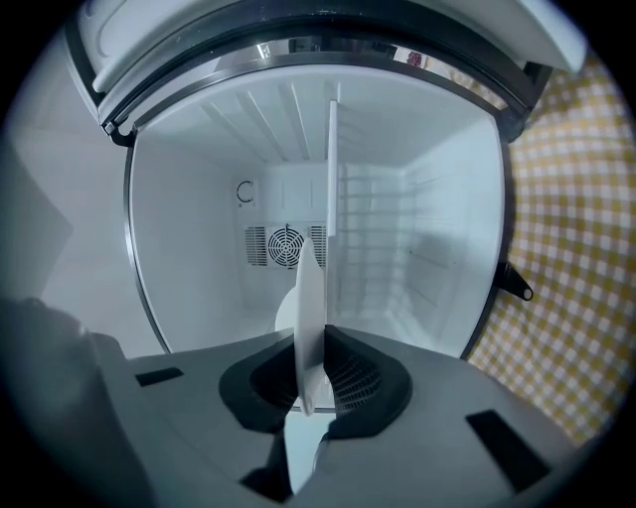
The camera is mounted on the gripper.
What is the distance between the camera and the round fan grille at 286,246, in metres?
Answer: About 0.305 m.
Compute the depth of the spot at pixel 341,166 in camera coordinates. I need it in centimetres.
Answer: About 26.8 cm.
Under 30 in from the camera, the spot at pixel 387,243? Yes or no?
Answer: Yes.
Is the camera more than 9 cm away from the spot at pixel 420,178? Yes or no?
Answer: Yes.
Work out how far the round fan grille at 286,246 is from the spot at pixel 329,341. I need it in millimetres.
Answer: About 237 mm.
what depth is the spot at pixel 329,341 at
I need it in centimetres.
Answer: About 9.1 cm.
